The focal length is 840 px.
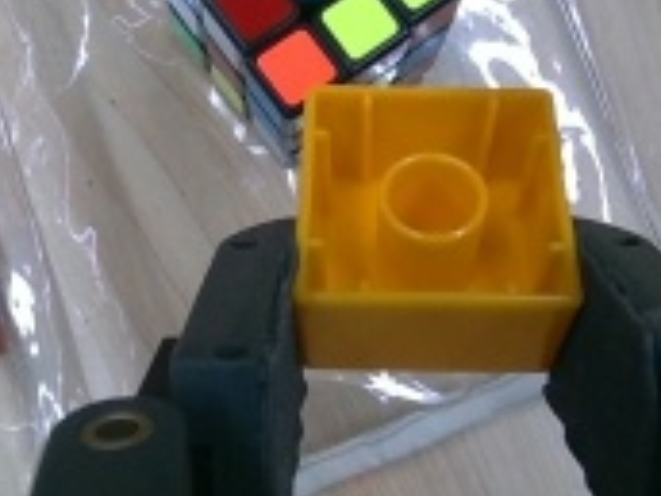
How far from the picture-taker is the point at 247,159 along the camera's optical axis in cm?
25.0

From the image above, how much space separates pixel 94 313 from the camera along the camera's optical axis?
240 millimetres

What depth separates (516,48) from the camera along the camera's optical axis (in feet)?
0.864

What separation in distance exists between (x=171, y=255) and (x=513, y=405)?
11.0 cm

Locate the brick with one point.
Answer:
(432, 228)

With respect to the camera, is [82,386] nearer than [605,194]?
Yes

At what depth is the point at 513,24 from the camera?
0.866ft

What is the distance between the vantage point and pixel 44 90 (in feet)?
0.810

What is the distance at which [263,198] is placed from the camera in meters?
0.249

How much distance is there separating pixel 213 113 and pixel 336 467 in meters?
0.109

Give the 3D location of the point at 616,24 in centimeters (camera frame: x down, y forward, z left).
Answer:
(-7.3, 26.8, -9.4)

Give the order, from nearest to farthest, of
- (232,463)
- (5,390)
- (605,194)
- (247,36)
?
(232,463) → (247,36) → (5,390) → (605,194)

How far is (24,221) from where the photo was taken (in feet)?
0.793

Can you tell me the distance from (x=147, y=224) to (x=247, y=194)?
0.099ft

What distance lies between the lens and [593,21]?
0.876ft

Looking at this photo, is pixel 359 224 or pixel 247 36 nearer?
pixel 359 224

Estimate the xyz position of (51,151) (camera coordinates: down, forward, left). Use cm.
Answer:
(-2.8, 24.5, 8.0)

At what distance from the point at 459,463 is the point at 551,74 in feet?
0.406
